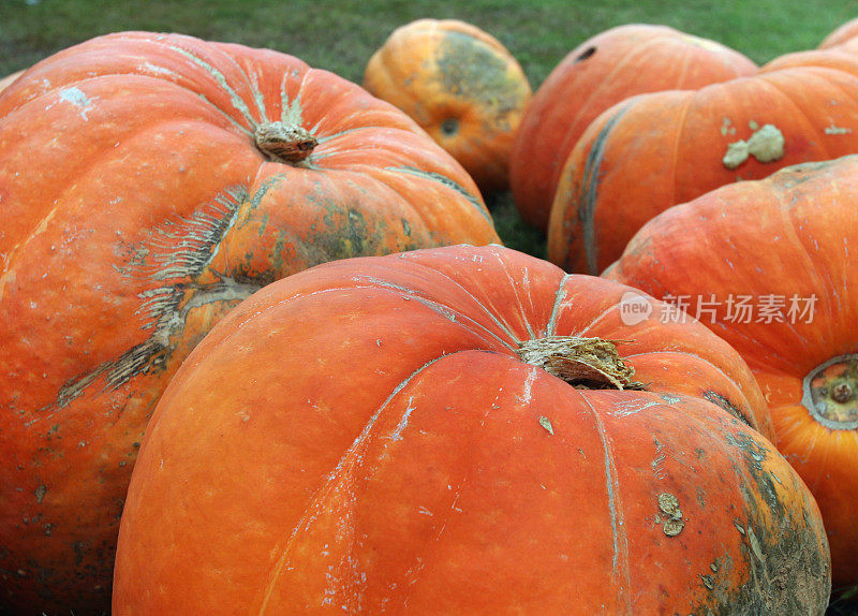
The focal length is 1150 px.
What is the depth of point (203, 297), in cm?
109.9
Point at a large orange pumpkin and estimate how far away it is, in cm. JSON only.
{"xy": [602, 90], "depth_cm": 178.6}
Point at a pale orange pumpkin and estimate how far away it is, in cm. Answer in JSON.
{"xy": [456, 90], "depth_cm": 206.7}
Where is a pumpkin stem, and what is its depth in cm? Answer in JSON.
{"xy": [580, 362], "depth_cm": 96.7}
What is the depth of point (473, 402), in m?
0.898
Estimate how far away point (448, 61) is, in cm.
210.1
